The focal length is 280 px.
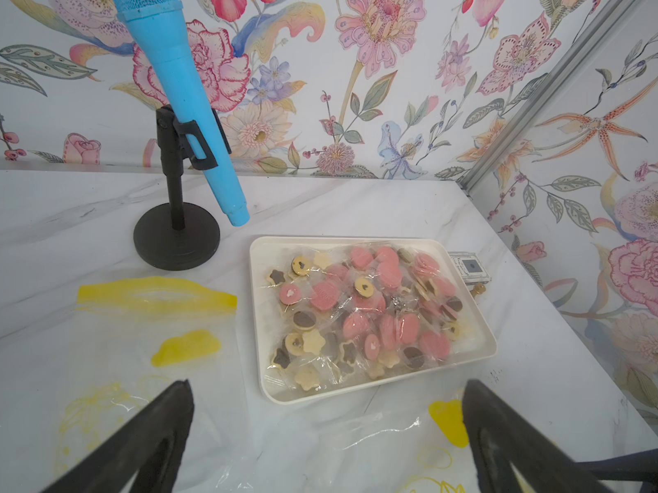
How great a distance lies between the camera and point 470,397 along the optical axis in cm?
9.2

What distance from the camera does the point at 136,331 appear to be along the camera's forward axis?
0.321 meters

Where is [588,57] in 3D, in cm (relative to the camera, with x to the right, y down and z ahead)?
(56.4, -38.6, 59.2)

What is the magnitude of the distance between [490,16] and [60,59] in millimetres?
668

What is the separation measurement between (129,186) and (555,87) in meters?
0.908

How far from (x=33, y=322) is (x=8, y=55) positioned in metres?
0.305

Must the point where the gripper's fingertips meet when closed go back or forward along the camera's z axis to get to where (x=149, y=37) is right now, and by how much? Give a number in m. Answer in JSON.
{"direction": "forward", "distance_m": 0.117}

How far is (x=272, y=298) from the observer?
39.5cm

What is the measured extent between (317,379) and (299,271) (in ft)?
0.474

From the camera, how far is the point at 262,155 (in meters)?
0.551

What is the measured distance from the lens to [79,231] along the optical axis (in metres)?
0.365

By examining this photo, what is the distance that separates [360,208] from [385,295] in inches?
8.67

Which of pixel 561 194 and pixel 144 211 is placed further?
pixel 561 194

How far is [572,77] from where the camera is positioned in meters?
0.621

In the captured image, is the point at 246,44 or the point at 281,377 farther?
the point at 246,44

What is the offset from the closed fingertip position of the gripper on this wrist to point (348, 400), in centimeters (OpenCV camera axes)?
(2.5, 13.5, 25.9)

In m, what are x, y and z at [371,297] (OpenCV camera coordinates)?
(0.064, 0.070, 0.415)

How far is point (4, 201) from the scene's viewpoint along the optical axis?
35.5 cm

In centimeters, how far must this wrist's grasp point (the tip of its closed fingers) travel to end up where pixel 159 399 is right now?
5.3

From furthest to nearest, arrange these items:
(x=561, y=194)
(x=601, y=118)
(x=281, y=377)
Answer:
(x=561, y=194) > (x=601, y=118) > (x=281, y=377)

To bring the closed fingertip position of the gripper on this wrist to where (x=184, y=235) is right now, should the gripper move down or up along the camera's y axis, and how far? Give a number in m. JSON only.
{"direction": "up", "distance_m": 0.064}

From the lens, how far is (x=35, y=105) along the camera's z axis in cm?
37.2

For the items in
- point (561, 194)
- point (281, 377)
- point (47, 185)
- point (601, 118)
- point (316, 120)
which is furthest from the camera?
point (561, 194)

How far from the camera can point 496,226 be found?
801 millimetres

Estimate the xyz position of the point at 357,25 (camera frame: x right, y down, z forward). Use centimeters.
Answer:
(4.6, -32.6, 42.7)

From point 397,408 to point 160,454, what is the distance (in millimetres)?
350

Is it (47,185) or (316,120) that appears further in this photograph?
(316,120)
